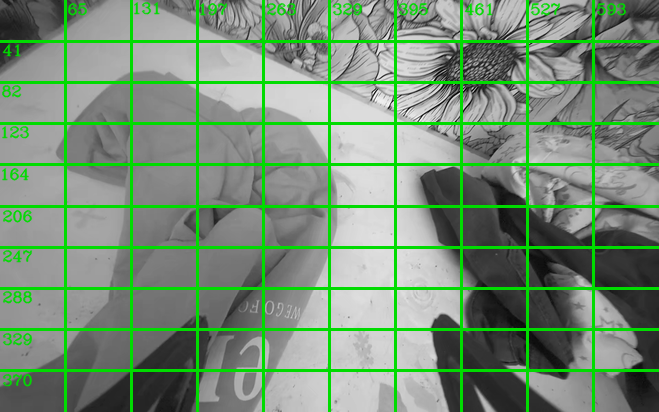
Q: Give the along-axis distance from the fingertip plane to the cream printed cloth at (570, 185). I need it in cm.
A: Approximately 24.1 centimetres
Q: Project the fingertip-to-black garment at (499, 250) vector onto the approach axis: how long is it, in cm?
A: Approximately 17.0 centimetres
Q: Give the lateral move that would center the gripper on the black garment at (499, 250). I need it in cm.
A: Right by 22.9 centimetres
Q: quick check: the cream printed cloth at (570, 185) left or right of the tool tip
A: Right
